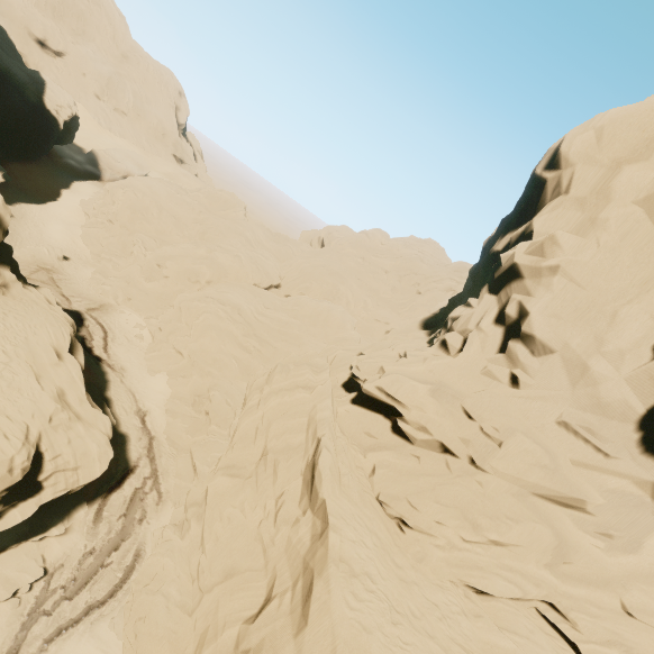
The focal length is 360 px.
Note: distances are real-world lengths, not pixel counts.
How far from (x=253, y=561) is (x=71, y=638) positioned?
13.7 meters

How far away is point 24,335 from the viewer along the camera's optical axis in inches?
863

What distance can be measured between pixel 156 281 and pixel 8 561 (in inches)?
1204

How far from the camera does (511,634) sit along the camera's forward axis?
11400mm

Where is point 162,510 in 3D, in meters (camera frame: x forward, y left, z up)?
(25.33, 11.47, -12.77)

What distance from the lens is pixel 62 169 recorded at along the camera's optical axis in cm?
6123

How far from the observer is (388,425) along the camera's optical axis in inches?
589

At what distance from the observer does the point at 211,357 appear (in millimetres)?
34157

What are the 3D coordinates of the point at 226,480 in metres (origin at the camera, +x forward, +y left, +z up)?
(15.30, 4.24, -6.45)

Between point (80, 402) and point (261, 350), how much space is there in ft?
51.5

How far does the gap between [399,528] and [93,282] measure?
43840mm

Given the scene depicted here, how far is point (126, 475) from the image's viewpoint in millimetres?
25893

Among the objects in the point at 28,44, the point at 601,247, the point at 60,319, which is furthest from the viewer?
the point at 28,44

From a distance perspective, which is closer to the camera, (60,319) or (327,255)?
(60,319)

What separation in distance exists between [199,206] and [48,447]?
41.0 m

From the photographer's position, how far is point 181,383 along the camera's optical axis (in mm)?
34150

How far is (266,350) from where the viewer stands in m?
35.6

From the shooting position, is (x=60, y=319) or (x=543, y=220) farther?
(x=60, y=319)

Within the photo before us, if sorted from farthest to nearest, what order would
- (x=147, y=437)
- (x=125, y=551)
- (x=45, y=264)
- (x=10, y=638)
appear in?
1. (x=45, y=264)
2. (x=147, y=437)
3. (x=125, y=551)
4. (x=10, y=638)

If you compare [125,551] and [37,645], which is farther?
[125,551]

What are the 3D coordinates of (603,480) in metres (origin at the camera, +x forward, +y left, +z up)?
(12.91, -9.88, -5.46)

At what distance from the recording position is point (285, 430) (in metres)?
14.9

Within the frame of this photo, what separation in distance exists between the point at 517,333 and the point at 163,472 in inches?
1045
